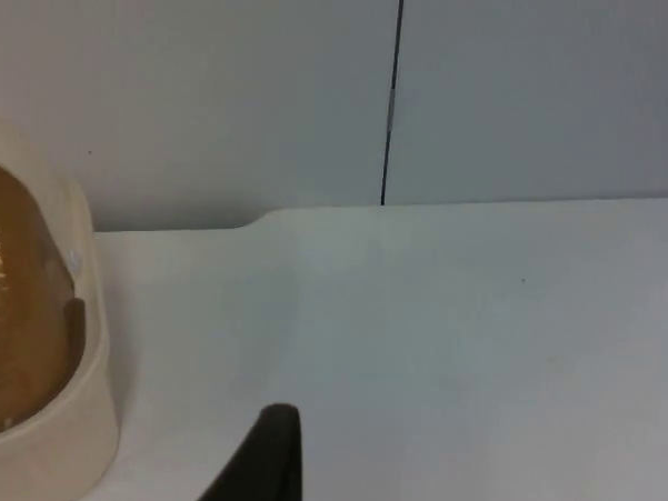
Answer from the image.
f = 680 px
what depth is point <31, 374> at
A rough figure will do.
Roughly 408 millimeters.

Estimate the true distance between point <61, 278> and point <450, 339>. A rough figure will do.
Straight line: 331 millimeters.

What depth does the camera see point <599, 400> at? A rough figure will do.
It's about 563 millimeters away.

In the actual world, point <599, 400> is how far from point <31, 374>? A rough figure will do.
Looks like 433 millimeters.

